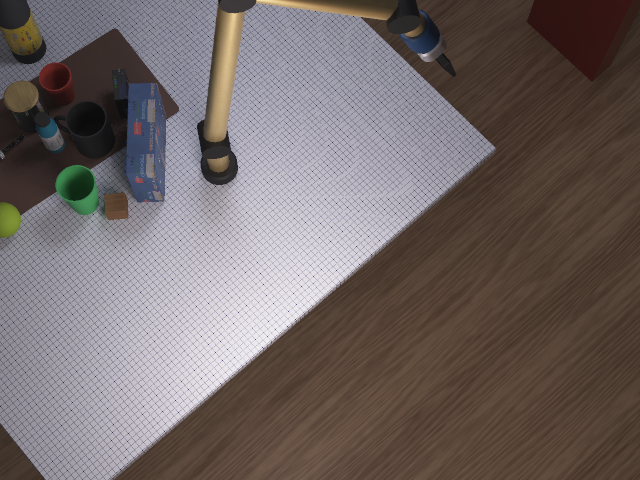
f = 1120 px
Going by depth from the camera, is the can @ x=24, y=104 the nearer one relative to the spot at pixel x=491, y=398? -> Yes
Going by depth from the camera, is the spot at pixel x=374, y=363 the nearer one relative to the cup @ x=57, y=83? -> No
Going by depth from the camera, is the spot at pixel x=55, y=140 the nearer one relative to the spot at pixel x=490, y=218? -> Yes
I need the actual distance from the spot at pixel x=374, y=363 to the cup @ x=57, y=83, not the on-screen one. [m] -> Around 1.21 m
